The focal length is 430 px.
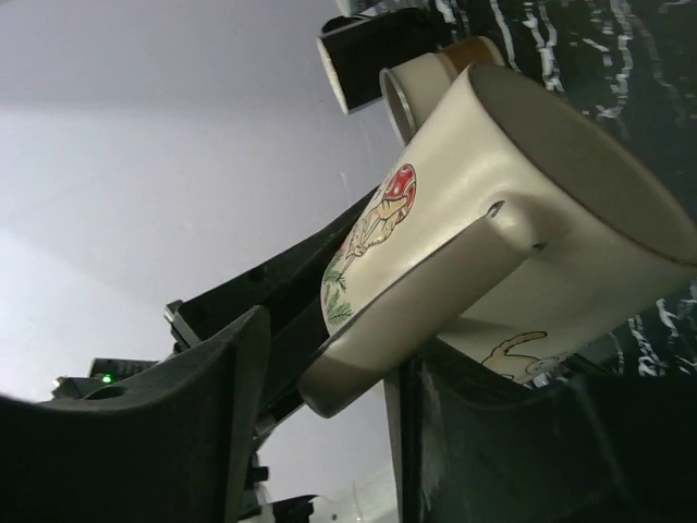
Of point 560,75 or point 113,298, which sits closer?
point 560,75

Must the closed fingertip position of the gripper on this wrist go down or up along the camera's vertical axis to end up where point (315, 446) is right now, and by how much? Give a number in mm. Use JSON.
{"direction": "down", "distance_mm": 297}

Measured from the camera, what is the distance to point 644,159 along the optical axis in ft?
0.729

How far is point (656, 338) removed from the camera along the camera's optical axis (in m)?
0.276

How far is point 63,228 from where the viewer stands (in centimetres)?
70.9

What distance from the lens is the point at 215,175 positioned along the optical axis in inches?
27.54

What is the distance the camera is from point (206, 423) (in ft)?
0.255

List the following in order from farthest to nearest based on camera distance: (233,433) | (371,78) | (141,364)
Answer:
(371,78) > (141,364) > (233,433)

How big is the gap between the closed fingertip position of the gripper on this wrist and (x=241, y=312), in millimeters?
69

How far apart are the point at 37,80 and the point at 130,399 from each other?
83.0 cm

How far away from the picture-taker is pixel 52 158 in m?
0.694

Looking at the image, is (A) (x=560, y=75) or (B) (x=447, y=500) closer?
(B) (x=447, y=500)

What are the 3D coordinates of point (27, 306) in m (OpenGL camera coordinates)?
(-0.552, -0.071, -0.727)

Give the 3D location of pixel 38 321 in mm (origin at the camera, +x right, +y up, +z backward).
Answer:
(-536, -97, -730)

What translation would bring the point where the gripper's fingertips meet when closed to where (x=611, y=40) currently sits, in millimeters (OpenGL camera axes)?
(139, 128, -61)

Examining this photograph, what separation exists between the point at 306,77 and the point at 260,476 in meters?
0.582

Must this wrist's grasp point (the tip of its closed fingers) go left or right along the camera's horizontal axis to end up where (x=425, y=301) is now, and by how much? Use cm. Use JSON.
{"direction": "right", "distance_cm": 2.7}

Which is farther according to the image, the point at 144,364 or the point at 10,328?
the point at 10,328

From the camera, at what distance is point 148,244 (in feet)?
2.343

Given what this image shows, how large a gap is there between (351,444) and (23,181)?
703mm

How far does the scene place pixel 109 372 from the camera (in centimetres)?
24.5

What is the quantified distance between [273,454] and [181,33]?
28.13 inches

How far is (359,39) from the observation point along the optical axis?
0.424 metres

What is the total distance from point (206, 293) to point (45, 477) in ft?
0.553

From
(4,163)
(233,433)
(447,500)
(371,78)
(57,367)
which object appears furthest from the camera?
(57,367)

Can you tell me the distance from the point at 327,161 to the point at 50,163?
0.454m

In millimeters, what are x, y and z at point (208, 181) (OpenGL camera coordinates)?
(-231, 138, -701)
